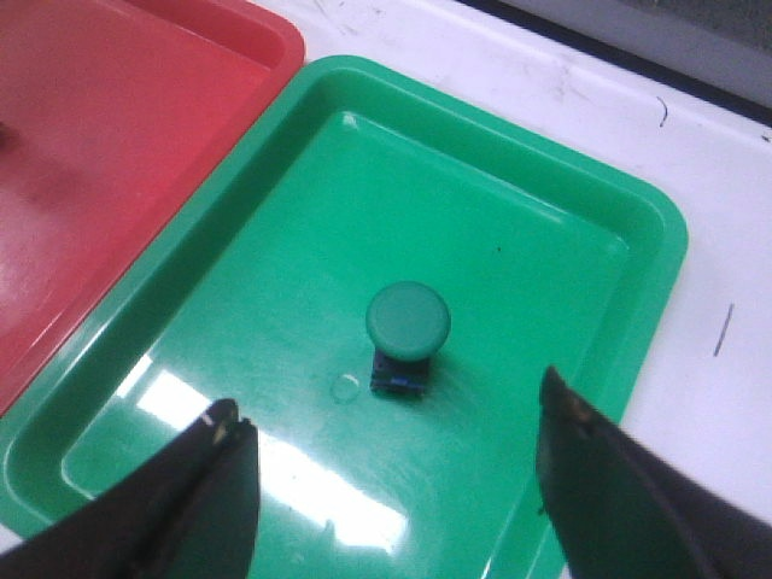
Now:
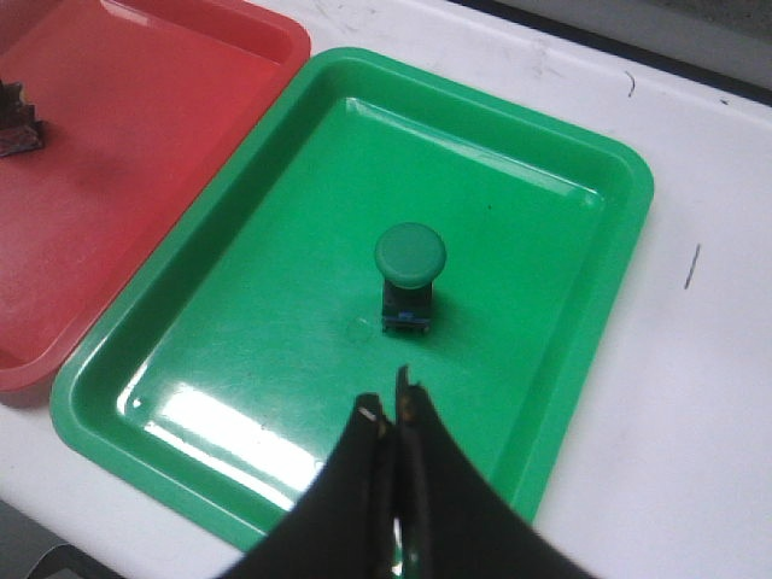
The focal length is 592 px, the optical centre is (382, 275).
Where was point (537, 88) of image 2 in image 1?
[557, 111]
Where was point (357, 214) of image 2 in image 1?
[349, 249]
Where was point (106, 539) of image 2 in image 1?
out of view
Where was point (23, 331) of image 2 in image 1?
out of view
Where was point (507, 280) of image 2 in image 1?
[515, 336]
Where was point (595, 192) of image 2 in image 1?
[619, 238]
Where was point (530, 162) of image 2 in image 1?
[546, 198]
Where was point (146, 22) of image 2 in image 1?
[124, 12]
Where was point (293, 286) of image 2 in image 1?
[272, 332]
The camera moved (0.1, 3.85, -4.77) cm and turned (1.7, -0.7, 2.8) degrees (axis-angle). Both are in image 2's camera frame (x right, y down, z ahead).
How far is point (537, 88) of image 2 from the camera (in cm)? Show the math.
Same point in image 1: (557, 111)
Lens distortion: small
Corrected for the turn = (557, 111) rotated by (-1.7, 0.7, -2.8) degrees = (556, 121)
Disparity in y = 121 - 88 = 33 px
Pixels from centre = 121 - 275 = -154 px
Depth = (focal length * move down - pixels from centre * move ahead) / disparity = (592 * 3.85 - (-154) * (-4.77)) / 33 = (2279.2 - 734.58) / 33 = 1544.62 / 33 = 46.8 cm
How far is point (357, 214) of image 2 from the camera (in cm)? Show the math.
Same point in image 1: (349, 249)
Lens distortion: small
Corrected for the turn = (349, 249) rotated by (-1.7, 0.7, -2.8) degrees = (355, 268)
Disparity in y = 268 - 214 = 54 px
Pixels from centre = 268 - 275 = -7 px
Depth = (focal length * move down - pixels from centre * move ahead) / disparity = (592 * 3.85 - (-7) * (-4.77)) / 54 = (2279.2 - 33.39) / 54 = 2245.81 / 54 = 41.6 cm
